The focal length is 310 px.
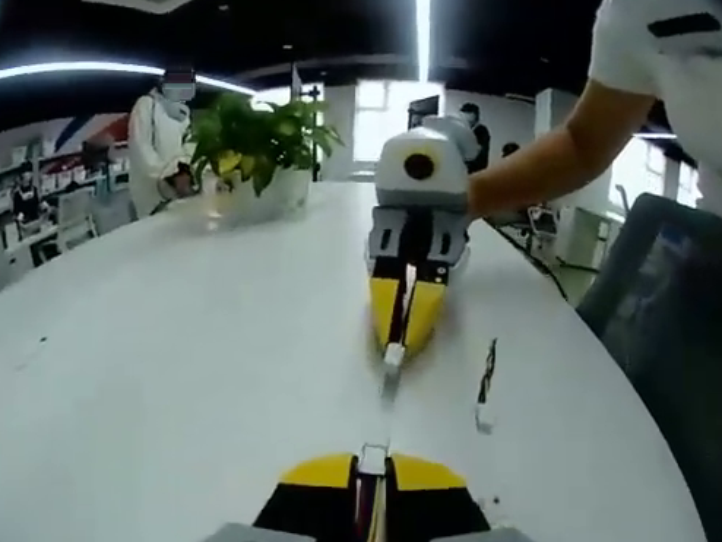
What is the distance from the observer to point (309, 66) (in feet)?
14.96

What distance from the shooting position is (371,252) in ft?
0.76

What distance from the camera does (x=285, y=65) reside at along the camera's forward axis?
4354mm

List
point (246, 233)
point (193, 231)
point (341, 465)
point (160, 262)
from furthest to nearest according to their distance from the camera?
point (193, 231) → point (246, 233) → point (160, 262) → point (341, 465)

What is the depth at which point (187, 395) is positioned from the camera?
0.541 feet

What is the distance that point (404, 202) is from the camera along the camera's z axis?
25.4 centimetres

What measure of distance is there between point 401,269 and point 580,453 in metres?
0.17

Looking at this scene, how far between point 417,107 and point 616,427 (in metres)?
3.11

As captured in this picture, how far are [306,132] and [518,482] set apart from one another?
2.416 ft

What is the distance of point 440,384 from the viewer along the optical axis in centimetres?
18.3

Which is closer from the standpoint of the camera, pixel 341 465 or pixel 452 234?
pixel 341 465

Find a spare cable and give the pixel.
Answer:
[485, 383]

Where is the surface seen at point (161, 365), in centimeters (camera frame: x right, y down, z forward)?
(-15.3, 6.6, 19.0)

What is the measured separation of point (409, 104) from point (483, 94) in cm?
272.8

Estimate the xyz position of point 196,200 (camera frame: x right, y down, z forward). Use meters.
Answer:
(-0.387, -0.176, 0.645)

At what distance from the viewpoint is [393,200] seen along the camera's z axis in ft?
0.84

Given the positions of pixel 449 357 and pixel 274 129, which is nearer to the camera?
pixel 449 357

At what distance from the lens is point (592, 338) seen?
0.764ft
